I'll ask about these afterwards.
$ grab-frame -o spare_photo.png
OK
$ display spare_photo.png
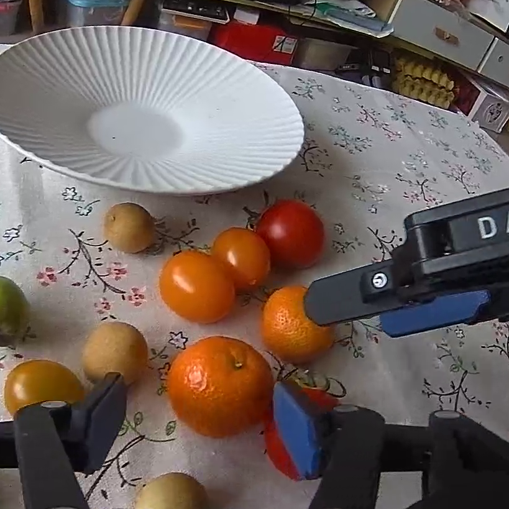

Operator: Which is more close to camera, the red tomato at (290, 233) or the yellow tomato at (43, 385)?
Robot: the yellow tomato
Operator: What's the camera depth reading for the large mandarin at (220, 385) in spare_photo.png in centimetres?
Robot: 16.6 cm
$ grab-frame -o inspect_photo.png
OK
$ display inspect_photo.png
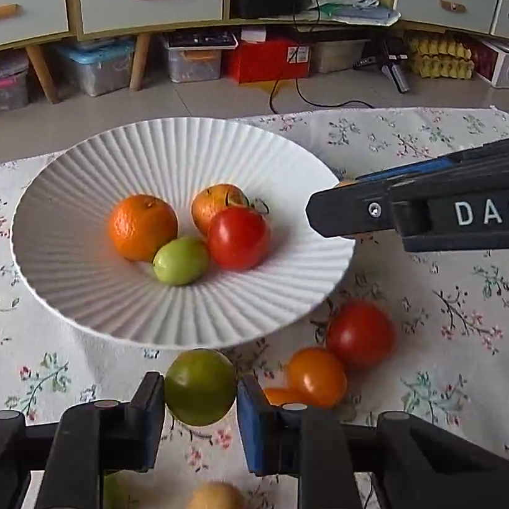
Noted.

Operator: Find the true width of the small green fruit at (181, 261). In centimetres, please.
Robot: 3.4 cm
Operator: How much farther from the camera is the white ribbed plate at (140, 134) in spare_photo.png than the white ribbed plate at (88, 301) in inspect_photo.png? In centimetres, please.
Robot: 6.1 cm
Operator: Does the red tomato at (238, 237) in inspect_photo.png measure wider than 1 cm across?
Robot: yes
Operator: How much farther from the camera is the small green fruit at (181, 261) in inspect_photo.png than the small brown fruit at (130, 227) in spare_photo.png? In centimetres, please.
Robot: 3.8 cm
